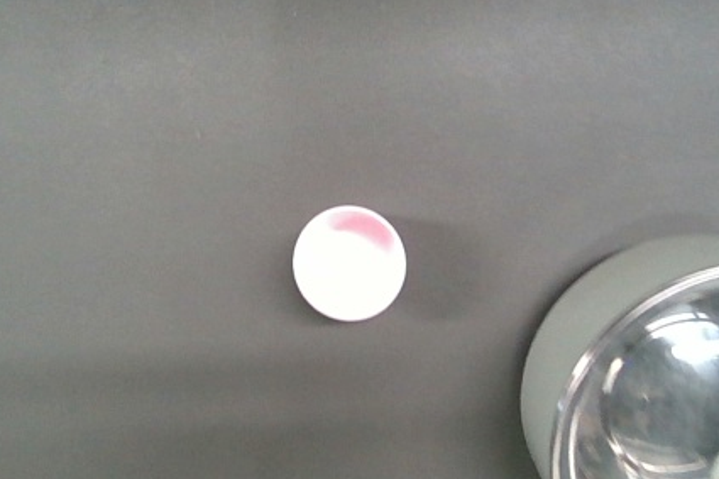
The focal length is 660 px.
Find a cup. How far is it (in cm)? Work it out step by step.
Location: (352, 263)
Edge pixels: (308, 222), (389, 304)
Size in pixels = sqrt((389 - 308)^2 + (304 - 222)^2) = 115 px
True size ≈ 8.7 cm
Distance = focal length * true size / size in pixels = 660 * 8.7 / 115 = 49.9 cm
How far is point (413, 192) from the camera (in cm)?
50.8
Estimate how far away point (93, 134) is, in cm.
51.4
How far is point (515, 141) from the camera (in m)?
0.496
